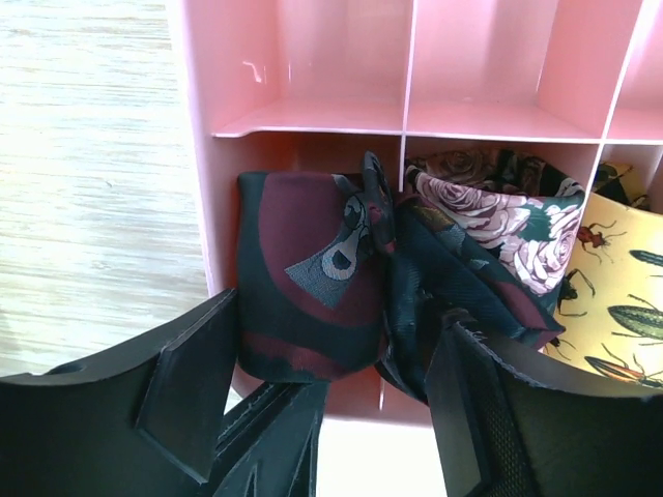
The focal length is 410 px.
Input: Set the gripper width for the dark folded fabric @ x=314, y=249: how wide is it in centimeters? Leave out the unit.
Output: 4.6
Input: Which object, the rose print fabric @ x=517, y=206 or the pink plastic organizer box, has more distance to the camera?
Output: pink plastic organizer box
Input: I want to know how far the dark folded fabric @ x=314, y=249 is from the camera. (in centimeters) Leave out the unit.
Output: 12.4
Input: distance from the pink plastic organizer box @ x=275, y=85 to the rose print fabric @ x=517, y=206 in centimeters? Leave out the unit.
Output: 11.7
